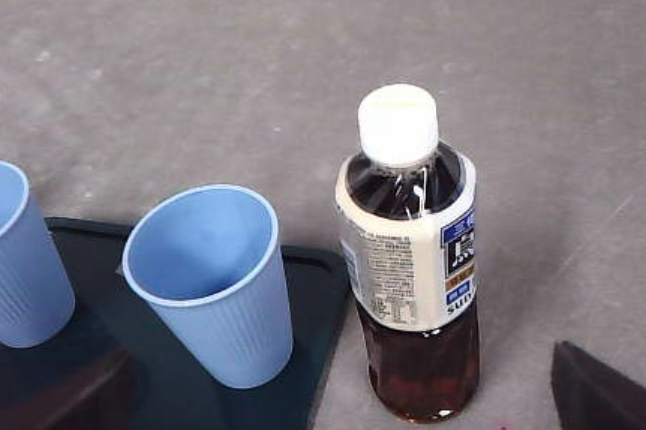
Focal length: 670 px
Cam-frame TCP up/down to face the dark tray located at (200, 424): down
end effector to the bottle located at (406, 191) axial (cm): 14.6
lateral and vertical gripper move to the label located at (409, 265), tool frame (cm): 2.7 right and 5.3 down
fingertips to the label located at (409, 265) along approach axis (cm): 14.9
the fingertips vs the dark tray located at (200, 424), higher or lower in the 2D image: higher
